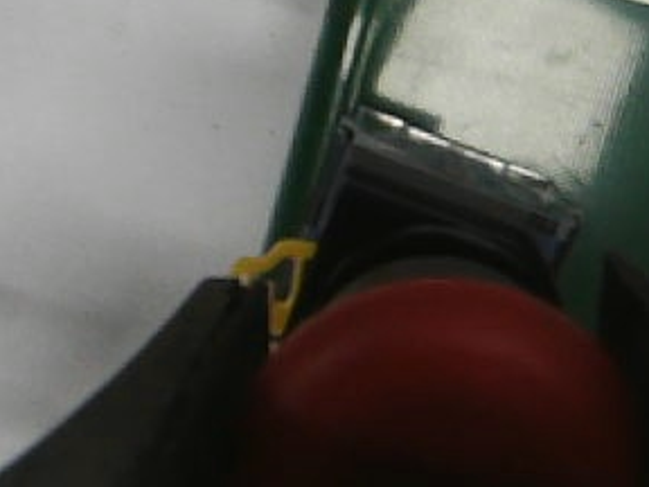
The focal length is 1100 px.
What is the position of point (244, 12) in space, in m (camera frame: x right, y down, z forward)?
(-0.022, -0.062, 0.294)

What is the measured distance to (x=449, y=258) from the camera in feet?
0.469

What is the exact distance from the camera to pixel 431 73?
8.96 inches

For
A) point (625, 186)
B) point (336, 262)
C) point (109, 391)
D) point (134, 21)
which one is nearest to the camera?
point (109, 391)

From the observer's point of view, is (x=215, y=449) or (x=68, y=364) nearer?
(x=215, y=449)

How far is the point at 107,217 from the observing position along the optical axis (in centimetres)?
30.4

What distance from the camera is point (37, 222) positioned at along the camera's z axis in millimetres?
304

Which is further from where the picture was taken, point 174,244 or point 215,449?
point 174,244

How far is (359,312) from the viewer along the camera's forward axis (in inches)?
4.20

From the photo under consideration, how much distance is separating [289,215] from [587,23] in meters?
0.075

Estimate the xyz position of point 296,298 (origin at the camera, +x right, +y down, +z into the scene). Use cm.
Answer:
(-0.4, 0.8, 16.0)

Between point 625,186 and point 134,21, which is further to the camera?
point 134,21

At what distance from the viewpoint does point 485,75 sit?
0.748ft

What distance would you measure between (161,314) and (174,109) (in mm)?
56

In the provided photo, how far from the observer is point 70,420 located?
9.3cm

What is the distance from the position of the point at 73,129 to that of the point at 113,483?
22.9cm

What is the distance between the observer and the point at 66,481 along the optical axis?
0.083 metres

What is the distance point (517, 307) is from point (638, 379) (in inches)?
0.68

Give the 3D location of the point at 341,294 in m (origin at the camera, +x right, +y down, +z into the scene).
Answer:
(0.002, 0.006, 0.128)

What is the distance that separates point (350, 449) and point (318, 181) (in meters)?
0.067

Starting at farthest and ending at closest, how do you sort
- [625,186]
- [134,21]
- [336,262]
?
[134,21], [625,186], [336,262]

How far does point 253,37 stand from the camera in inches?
11.63

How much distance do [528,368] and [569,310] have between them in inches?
5.48
